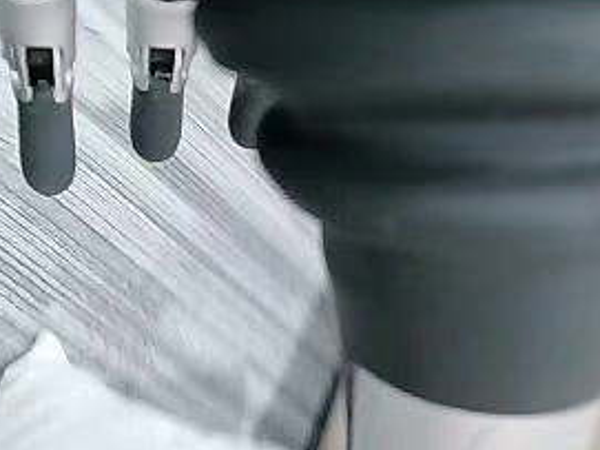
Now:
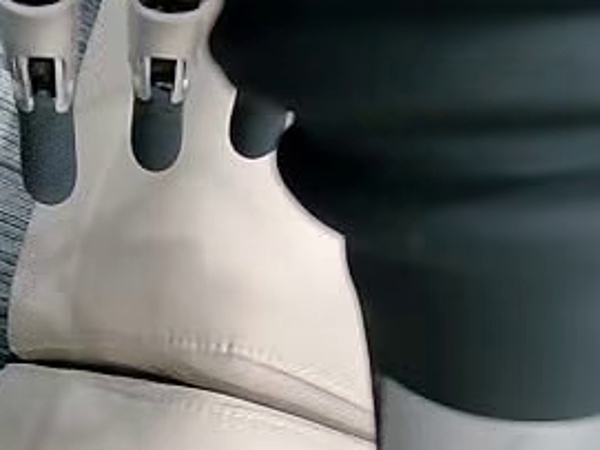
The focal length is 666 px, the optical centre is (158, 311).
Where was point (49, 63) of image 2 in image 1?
on the gripper
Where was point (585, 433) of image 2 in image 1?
on the gripper
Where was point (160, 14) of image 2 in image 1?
on the gripper
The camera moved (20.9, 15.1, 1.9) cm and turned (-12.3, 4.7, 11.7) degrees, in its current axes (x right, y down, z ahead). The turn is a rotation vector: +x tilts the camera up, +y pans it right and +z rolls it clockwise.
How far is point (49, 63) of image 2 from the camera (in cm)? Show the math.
Same point in image 1: it moves with the camera, so can't triangulate
Depth ≈ 15.0 cm
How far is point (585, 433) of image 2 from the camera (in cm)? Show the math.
Same point in image 1: it moves with the camera, so can't triangulate
Depth ≈ 6.0 cm
